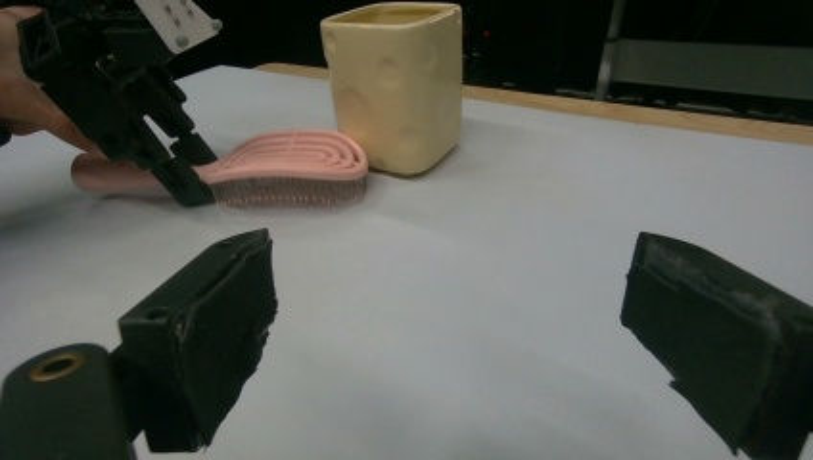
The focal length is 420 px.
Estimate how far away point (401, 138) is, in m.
0.299
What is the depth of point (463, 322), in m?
0.206
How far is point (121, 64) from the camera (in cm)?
24.1
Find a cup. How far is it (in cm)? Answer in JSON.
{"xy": [390, 43], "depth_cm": 26.2}
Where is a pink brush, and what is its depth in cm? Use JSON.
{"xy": [292, 167], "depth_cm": 28.1}
